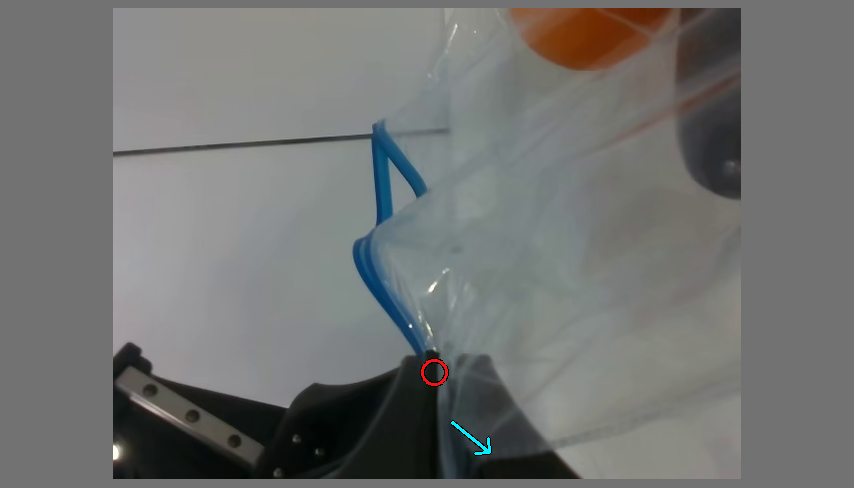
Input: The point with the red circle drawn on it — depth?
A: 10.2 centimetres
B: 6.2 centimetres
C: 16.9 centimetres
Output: A: 10.2 centimetres
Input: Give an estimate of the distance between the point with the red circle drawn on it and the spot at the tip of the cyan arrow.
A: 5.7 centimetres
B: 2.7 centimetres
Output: B: 2.7 centimetres
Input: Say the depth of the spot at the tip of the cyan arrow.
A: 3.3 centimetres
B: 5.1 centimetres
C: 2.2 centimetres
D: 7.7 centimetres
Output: D: 7.7 centimetres
